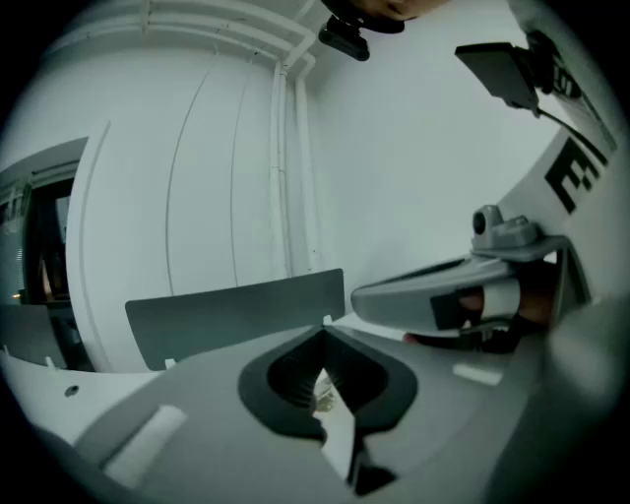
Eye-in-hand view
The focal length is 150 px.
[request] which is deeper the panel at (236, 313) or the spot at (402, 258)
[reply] The spot at (402, 258)
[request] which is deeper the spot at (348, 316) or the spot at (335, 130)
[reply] The spot at (335, 130)
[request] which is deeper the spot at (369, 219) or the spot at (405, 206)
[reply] The spot at (369, 219)
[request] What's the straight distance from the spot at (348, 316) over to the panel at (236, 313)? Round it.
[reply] 0.50 m
